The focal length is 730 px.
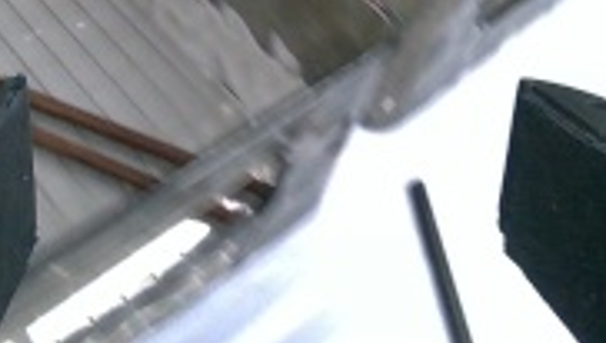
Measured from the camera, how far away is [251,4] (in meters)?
0.21

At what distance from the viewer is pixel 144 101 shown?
0.765ft

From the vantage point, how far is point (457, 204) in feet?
0.79

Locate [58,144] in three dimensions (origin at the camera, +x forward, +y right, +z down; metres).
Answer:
(0.213, -0.075, -0.008)

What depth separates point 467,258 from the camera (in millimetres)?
231

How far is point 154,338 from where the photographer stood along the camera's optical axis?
7.76 inches

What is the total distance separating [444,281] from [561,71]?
107mm

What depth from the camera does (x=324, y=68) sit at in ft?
0.65

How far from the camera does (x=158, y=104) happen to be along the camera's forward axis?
9.20 inches

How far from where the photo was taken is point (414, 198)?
23.9cm

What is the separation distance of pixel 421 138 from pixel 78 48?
0.12 m

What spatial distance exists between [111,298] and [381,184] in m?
0.10

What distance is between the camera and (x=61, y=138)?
0.21 meters

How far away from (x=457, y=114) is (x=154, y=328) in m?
0.13

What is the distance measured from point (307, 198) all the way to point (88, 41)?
0.319 feet

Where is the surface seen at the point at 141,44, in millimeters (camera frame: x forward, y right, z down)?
(246, -57, -44)

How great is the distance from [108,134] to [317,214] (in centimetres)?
6.9

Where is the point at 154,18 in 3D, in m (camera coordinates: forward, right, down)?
(0.251, -0.053, -0.055)
